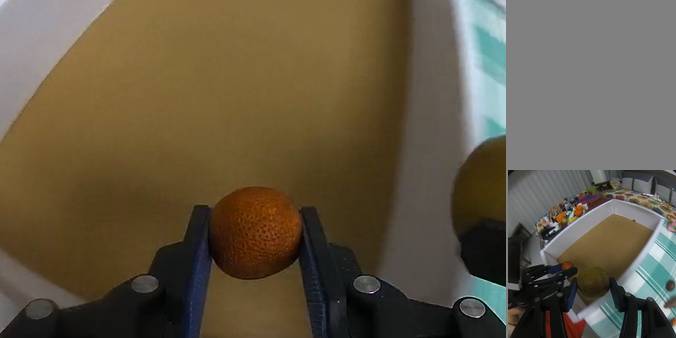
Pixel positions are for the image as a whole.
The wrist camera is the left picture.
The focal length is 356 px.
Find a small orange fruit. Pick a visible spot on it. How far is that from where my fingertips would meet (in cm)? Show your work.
Where the fingertips would meet: at (251, 217), depth ~ 13.1 cm
Small orange fruit: at (255, 231), depth ~ 10.3 cm
Ahead = object depth - fingertip depth = 10.3 - 13.1 = -2.8 cm
Right of the fingertips ~ 0.1 cm
Down from the fingertips ~ -0.3 cm
Straight-line distance = sqrt(ahead**2 + right**2 + down**2) = sqrt((-2.8)**2 + 0.1**2 + (-0.3)**2) = 2.8 cm
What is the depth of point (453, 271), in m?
0.146
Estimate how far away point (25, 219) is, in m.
0.197
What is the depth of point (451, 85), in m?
0.224
